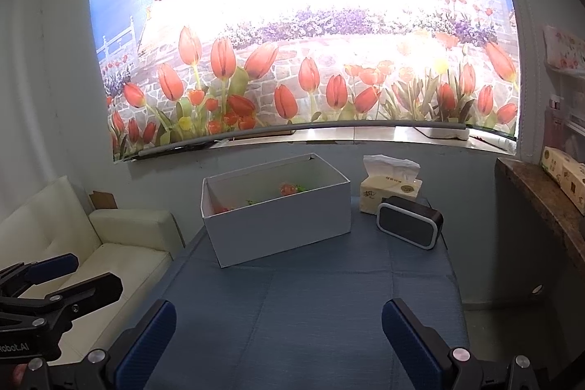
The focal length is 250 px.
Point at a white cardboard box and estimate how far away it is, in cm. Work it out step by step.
Pixel: (245, 233)
Endpoints: (205, 225), (350, 186)
Span in the image = sqrt((350 - 205)**2 + (225 - 186)**2) = 150 px
Physical span ~ 28.1 cm
Distance from the camera = focal length * physical span / span in the image = 250 * 28.1 / 150 = 46.8 cm
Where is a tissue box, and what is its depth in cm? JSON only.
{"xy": [378, 187], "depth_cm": 52.2}
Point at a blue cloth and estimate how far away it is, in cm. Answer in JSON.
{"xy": [279, 358], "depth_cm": 32.0}
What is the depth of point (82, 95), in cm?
81.3
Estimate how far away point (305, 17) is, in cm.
48.1
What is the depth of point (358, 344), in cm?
31.5
